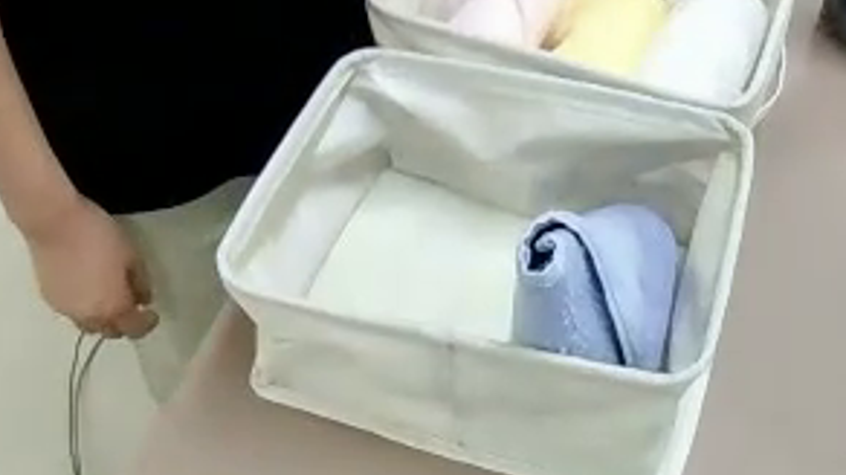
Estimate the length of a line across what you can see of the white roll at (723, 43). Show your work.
Physical size ≈ 7.5 cm
Edges: (665, 23), (761, 57)
Size in the image = √((761 - 665)² + (57 - 23)²) = 102 px
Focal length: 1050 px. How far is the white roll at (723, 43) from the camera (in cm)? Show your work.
Distance from the camera = focal length × physical size / size in the image = 1050 × 7.5 / 102 = 77.2 cm
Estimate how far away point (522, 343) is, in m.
0.561
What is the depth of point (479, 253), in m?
0.730
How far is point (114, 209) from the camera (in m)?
0.791
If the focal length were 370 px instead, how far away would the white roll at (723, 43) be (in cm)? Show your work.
Distance from the camera = focal length × physical size / size in the image = 370 × 7.5 / 102 = 27.2 cm
